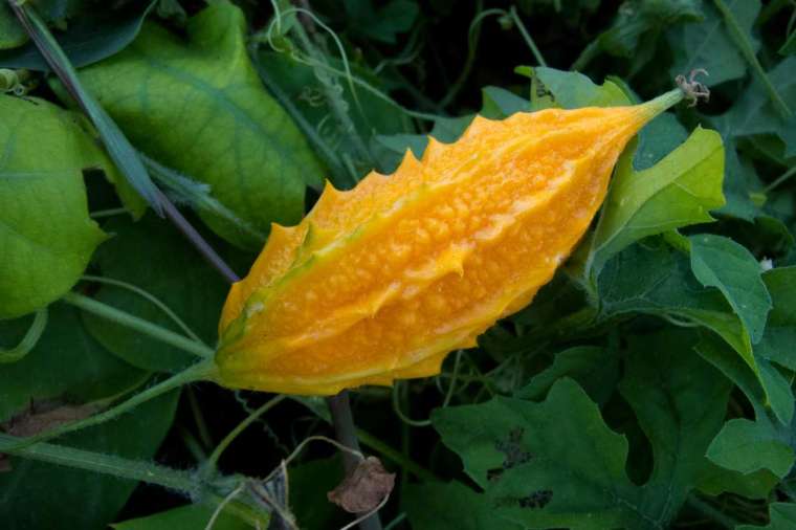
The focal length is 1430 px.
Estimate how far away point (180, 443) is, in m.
0.340
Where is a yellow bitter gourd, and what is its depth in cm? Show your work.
Pixel: (423, 254)
Endpoints: (219, 376), (681, 96)
Size in the image = sqrt((681 - 219)^2 + (376 - 96)^2) = 540 px
Actual size ≈ 10.3 cm
Distance = focal length * actual size / size in the image = 1430 * 10.3 / 540 = 27.3 cm
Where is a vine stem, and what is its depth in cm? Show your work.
Pixel: (137, 324)
Endpoints: (64, 294), (212, 354)
Size in the image = sqrt((212 - 64)^2 + (354 - 294)^2) = 160 px
Actual size ≈ 3.4 cm
Distance = focal length * actual size / size in the image = 1430 * 3.4 / 160 = 30.4 cm
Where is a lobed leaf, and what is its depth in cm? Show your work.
Pixel: (732, 279)
Endpoints: (701, 234), (765, 328)
Size in the image = sqrt((765 - 701)^2 + (328 - 234)^2) = 114 px
Actual size ≈ 2.2 cm
Distance = focal length * actual size / size in the image = 1430 * 2.2 / 114 = 27.6 cm
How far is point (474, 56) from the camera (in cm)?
37.5
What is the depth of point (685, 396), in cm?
30.1
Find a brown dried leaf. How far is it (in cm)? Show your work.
Pixel: (363, 487)
Endpoints: (337, 505), (385, 471)
Size in the image = sqrt((385 - 337)^2 + (505 - 471)^2) = 59 px
Actual size ≈ 1.2 cm
Distance = focal length * actual size / size in the image = 1430 * 1.2 / 59 = 29.1 cm
